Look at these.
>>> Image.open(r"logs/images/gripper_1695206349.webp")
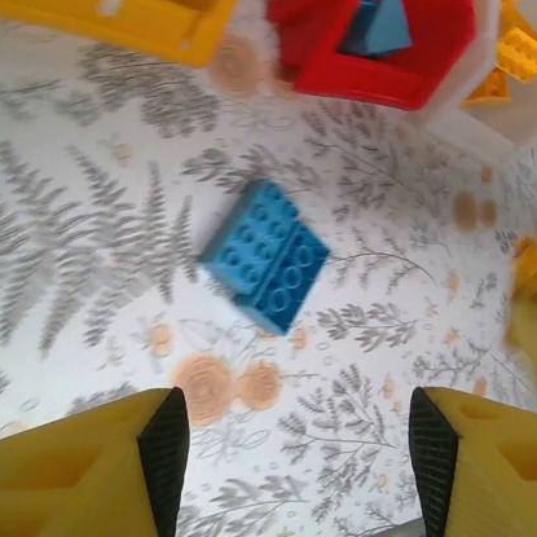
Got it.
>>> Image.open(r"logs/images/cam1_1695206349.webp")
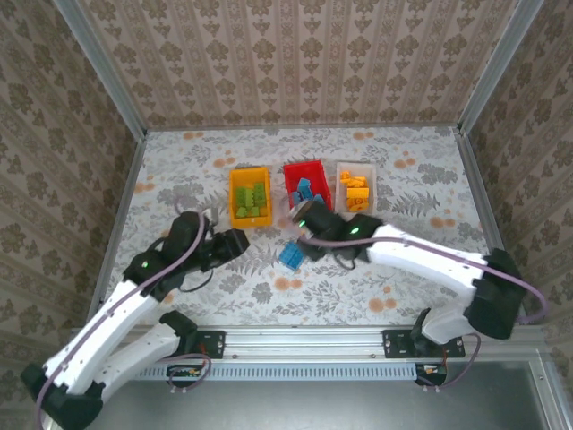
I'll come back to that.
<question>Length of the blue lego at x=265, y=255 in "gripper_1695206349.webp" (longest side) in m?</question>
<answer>0.064 meters</answer>
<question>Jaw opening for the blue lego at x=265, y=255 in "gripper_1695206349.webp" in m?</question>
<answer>0.038 meters</answer>
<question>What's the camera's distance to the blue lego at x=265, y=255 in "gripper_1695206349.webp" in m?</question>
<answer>0.295 meters</answer>
